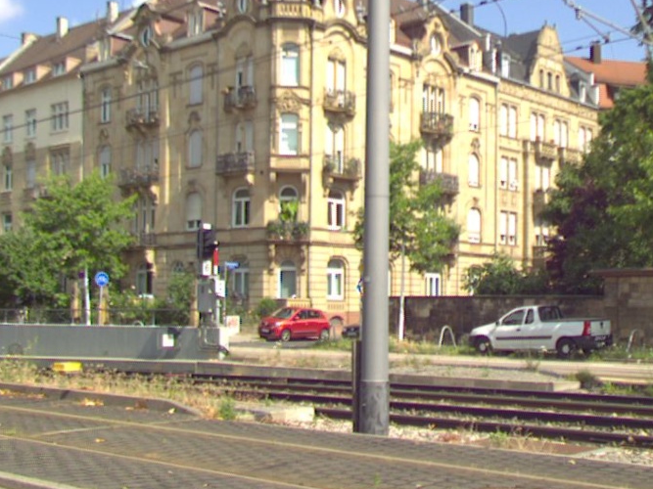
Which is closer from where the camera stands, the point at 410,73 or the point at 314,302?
the point at 314,302

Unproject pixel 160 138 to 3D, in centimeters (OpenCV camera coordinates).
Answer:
(-974, -609, 5835)

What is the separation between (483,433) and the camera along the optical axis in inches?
461

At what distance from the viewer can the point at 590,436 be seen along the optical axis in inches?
424

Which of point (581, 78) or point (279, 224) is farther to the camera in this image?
point (581, 78)

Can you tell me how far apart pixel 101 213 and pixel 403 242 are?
18.8 meters

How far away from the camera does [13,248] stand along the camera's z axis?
58267mm

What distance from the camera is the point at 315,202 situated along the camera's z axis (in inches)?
2052

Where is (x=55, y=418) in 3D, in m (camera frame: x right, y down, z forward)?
(-3.30, 2.07, 12.08)

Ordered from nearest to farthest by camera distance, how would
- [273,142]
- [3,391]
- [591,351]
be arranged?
[3,391]
[591,351]
[273,142]

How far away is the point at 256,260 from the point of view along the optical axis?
52.0m

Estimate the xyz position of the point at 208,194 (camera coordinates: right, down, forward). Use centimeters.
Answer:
(-660, -276, 5523)

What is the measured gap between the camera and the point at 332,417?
44.4 ft

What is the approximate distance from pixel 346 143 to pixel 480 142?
1314 cm

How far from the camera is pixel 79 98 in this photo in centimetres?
6469

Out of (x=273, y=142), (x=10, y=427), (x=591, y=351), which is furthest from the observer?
(x=273, y=142)

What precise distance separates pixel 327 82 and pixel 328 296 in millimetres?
11365

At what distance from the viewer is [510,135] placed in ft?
219

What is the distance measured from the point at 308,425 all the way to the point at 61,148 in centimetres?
5690

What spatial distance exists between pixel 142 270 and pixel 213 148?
971 cm

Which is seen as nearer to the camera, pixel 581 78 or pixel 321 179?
pixel 321 179

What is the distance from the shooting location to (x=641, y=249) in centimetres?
3256

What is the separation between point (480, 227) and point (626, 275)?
32.5 m
